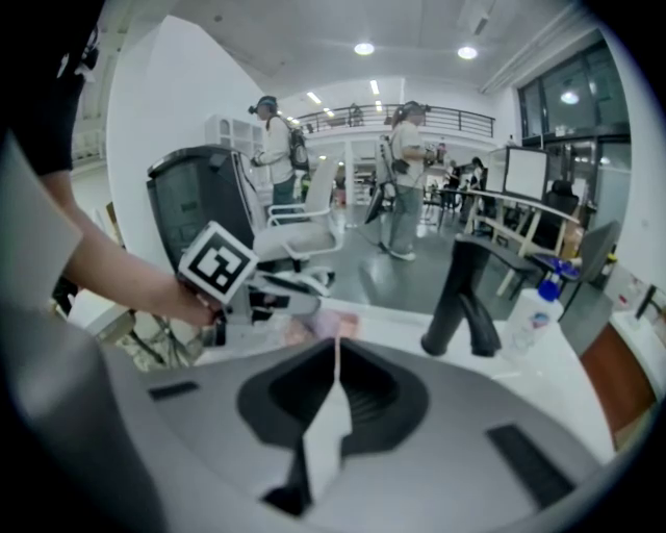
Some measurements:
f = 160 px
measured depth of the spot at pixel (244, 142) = 181 cm
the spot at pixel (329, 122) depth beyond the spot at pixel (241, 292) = 467 cm
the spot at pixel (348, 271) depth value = 142 cm
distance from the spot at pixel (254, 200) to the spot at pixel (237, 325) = 123 cm
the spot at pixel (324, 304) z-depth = 31 cm
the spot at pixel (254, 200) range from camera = 111 cm
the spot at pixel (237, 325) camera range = 18 cm
